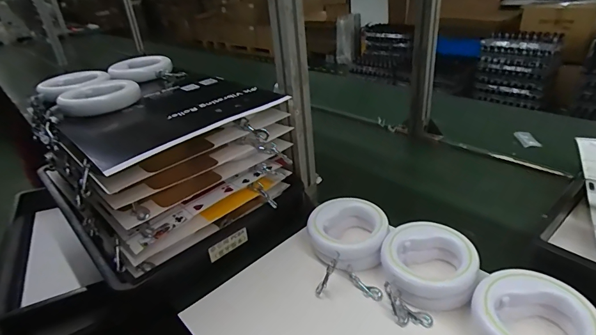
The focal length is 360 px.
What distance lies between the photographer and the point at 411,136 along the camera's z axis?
1.007 metres

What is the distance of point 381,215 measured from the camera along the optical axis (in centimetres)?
60.1

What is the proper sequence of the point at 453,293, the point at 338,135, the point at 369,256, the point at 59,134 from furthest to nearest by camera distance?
the point at 338,135, the point at 59,134, the point at 369,256, the point at 453,293

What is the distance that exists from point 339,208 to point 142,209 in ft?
1.056

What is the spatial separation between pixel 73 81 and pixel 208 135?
0.486 meters

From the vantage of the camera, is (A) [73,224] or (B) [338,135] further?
(B) [338,135]

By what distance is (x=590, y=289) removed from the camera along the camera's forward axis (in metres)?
0.469

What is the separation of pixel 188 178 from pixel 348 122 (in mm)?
714

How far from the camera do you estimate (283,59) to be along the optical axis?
59.4cm

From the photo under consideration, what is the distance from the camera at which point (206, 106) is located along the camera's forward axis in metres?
0.604

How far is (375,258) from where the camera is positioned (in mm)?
572

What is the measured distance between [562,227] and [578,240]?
30mm

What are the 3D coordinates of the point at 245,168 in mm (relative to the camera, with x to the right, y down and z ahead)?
(-88, 2, 612)

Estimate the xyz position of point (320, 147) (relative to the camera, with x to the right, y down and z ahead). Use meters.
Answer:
(0.075, -0.066, 1.185)

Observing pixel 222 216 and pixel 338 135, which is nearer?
pixel 222 216

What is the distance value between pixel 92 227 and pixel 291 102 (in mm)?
420

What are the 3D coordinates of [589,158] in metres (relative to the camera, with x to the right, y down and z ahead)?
(0.546, -0.017, 0.676)

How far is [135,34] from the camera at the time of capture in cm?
183.1

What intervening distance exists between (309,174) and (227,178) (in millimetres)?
176

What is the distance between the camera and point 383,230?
57.8cm

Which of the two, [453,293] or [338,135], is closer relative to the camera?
[453,293]

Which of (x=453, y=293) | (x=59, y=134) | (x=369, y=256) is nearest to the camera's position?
(x=453, y=293)

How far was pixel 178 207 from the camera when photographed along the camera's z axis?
0.563 m
